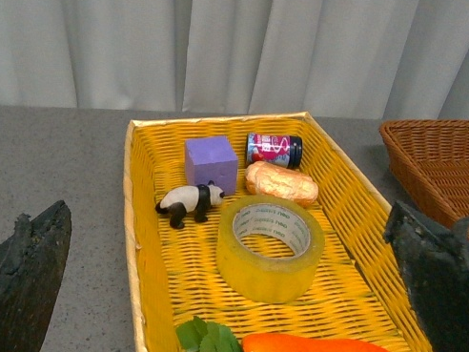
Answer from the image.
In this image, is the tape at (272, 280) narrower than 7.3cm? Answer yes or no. no
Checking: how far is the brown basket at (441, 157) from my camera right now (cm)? 61.9cm
